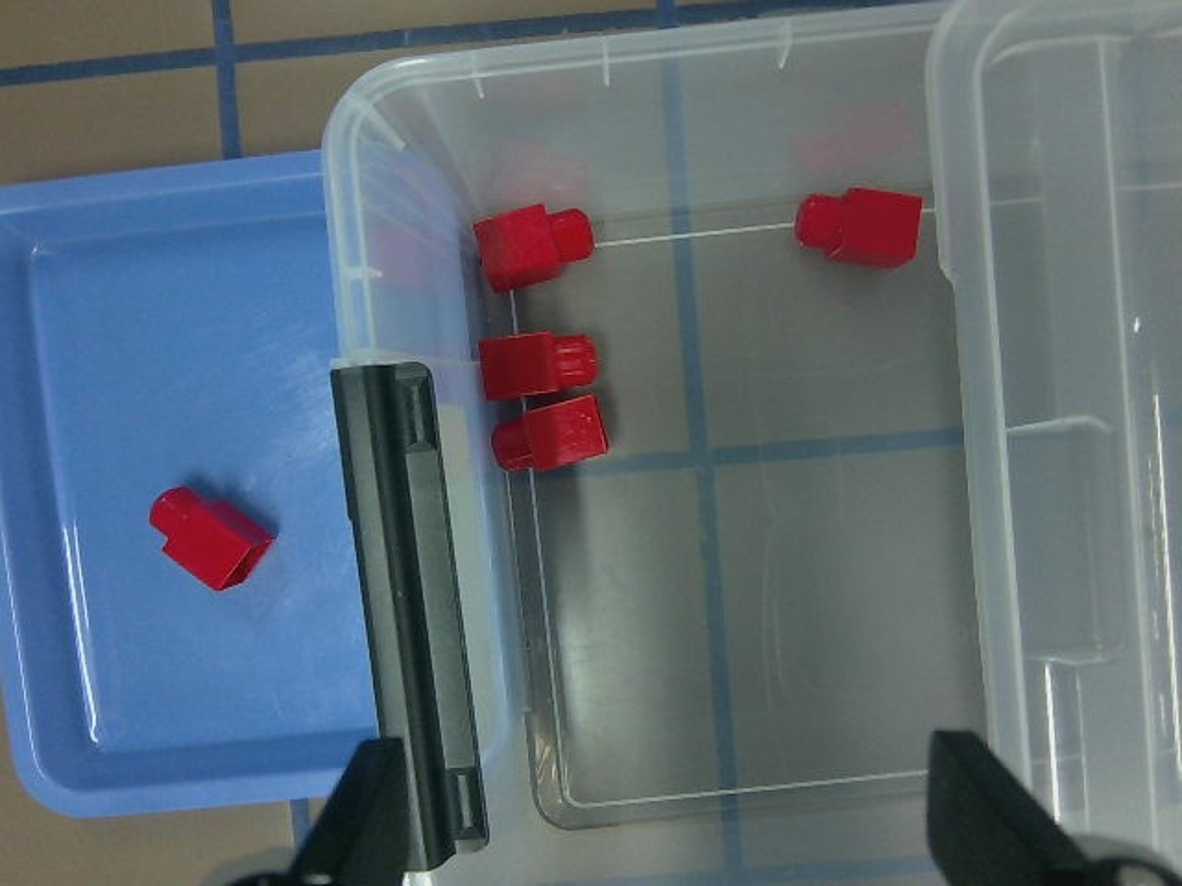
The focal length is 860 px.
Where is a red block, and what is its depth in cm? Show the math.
Location: (215, 539)
Edge pixels: (156, 500), (252, 569)
Apparent size = √((252 − 156)² + (569 − 500)²) = 118 px
Real size ≈ 6.0 cm
Distance = focal length × real size ÷ apparent size = 860 × 6.0 ÷ 118 = 43.7 cm
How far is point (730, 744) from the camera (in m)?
0.469
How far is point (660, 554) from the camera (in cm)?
46.5
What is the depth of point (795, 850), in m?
0.472
